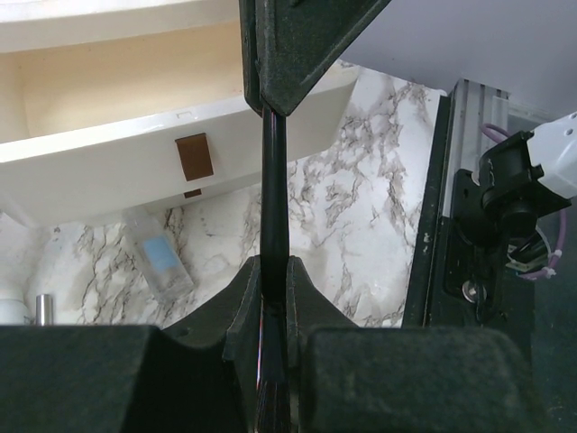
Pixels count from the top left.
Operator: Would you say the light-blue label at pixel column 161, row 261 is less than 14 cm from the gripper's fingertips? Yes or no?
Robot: no
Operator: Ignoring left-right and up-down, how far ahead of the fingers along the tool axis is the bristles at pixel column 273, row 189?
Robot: around 1.5 cm
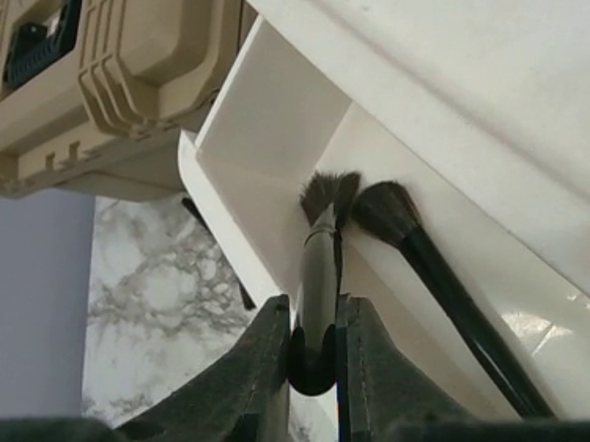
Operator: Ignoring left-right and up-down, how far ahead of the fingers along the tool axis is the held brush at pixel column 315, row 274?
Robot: around 0.5 cm
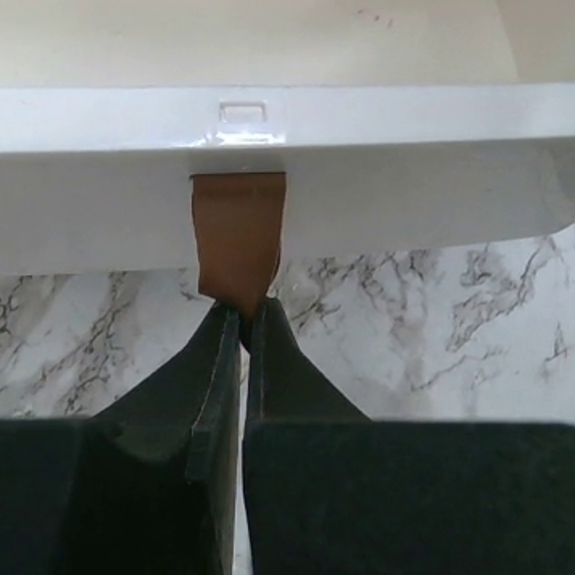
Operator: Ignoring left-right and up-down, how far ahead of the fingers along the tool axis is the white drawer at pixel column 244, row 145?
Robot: around 0.8 cm
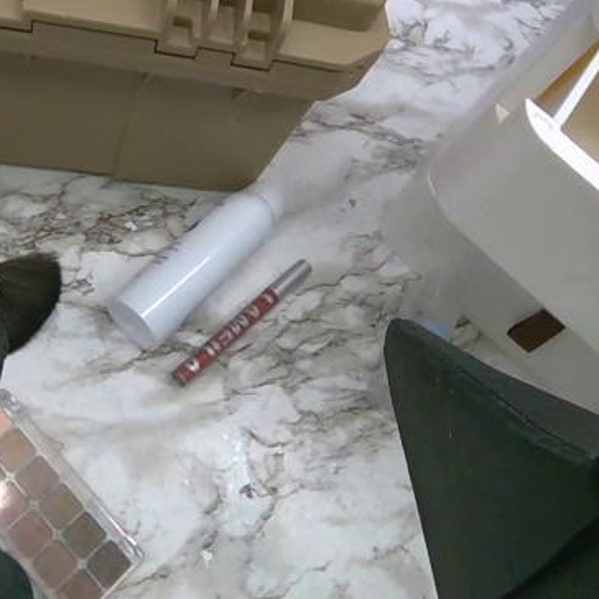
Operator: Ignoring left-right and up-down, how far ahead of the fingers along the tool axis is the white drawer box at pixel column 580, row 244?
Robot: around 11.6 cm
